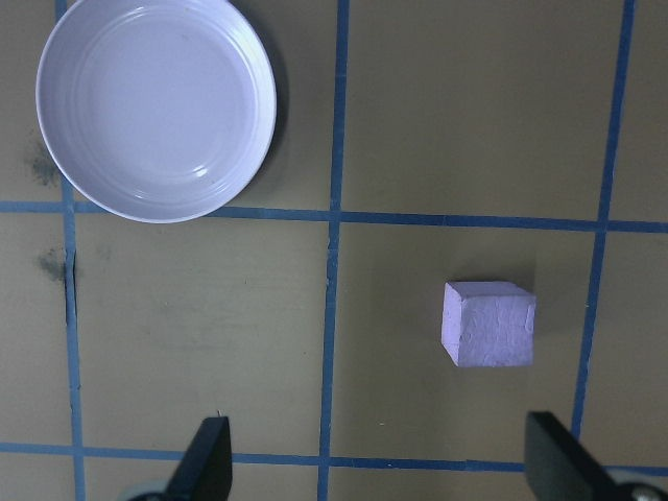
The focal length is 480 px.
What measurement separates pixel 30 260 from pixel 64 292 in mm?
42

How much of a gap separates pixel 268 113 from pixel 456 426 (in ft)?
1.107

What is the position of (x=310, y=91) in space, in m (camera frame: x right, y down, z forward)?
(-0.025, -0.135, 0.418)

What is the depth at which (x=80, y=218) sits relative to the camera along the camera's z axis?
0.435 metres

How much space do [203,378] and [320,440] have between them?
0.128 meters

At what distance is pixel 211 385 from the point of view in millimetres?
458

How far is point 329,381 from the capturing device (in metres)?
0.457

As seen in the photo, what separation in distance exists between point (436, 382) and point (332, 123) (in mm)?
258

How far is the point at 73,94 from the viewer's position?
1.336ft

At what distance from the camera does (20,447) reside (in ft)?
1.537

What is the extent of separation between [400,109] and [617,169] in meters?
0.200

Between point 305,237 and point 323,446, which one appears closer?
point 305,237

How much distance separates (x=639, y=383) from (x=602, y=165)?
8.29 inches

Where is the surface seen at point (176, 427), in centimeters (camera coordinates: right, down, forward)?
(-15.7, 17.3, 46.4)

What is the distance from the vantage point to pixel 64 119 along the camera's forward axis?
1.333ft

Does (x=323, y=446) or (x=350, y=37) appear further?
(x=323, y=446)

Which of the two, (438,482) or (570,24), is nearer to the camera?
(570,24)

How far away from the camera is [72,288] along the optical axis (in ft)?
1.459

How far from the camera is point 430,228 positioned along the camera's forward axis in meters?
0.435

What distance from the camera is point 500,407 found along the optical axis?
46.0 cm

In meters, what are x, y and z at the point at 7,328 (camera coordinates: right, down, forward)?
(-0.312, 0.076, 0.451)
